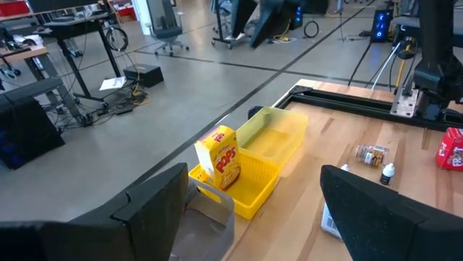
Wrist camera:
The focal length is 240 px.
<question>If this photo were mirrored side-to-side, on which side of centre would the white lid at (x=388, y=170) be: left or right?
(a) right
(b) left</question>
<answer>b</answer>
<question>Which vertical edge of the frame is not the closest one to the white lid at (x=388, y=170), right or left?
(a) left
(b) right</question>
<answer>a</answer>
